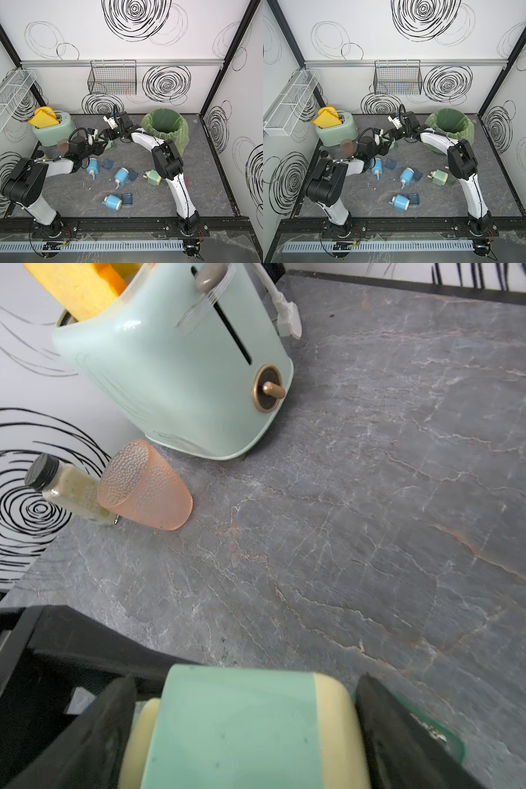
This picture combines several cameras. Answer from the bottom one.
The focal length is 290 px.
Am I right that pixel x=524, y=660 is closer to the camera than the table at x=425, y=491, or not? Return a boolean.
true
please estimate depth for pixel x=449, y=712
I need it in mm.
170 millimeters
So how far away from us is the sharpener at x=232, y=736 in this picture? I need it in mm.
82 millimeters
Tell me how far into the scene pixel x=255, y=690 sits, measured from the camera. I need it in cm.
9.1 centimeters
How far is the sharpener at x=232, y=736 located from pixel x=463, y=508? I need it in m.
0.201 meters
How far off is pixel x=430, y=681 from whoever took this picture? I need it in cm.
17.8 centimeters
